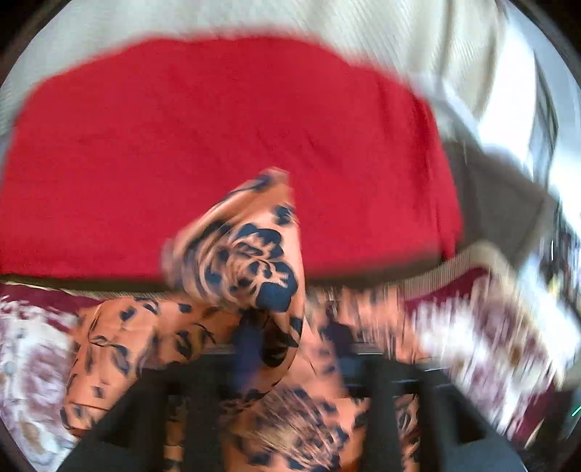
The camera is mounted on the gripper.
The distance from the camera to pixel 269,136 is 322 mm.
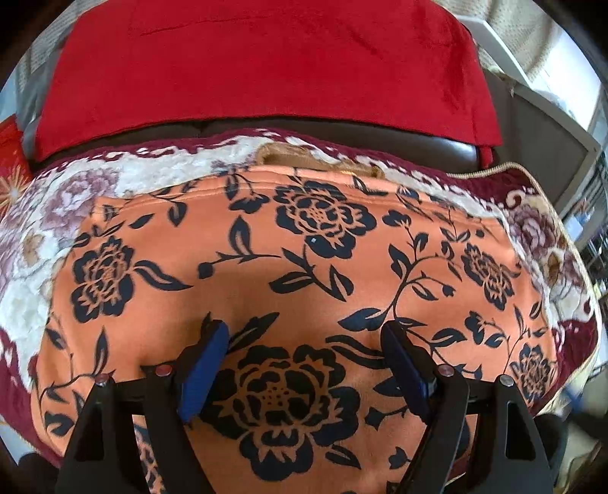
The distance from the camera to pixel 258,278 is 136 mm.
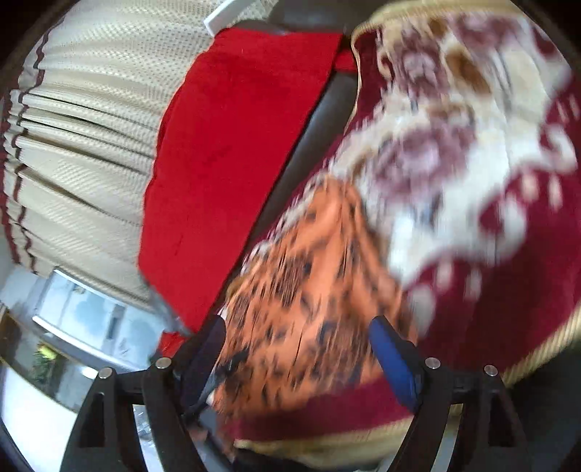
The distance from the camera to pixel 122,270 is 1203 mm.
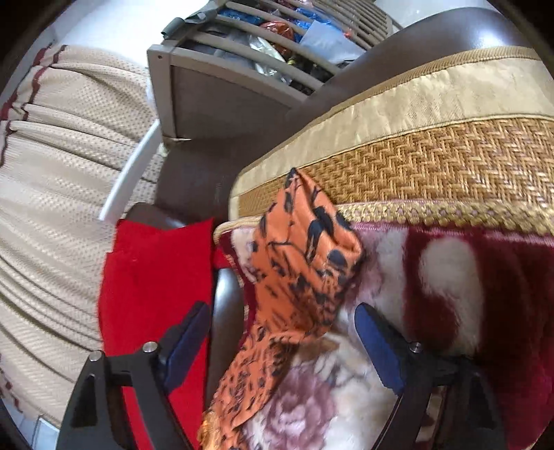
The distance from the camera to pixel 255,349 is 333 mm.
